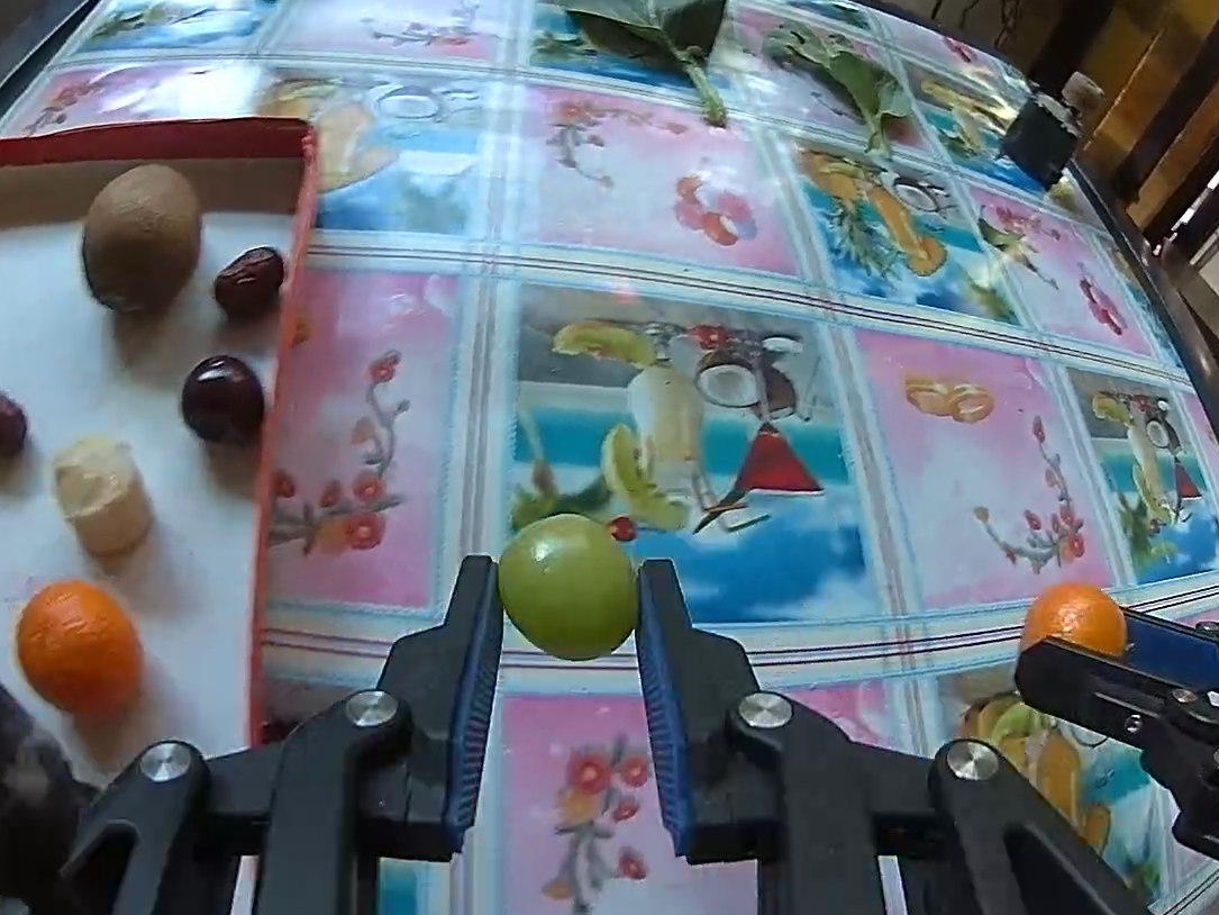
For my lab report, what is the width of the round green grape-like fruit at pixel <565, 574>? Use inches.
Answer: About 1 inch
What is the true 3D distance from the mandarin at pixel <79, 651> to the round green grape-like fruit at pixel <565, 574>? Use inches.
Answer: About 5 inches
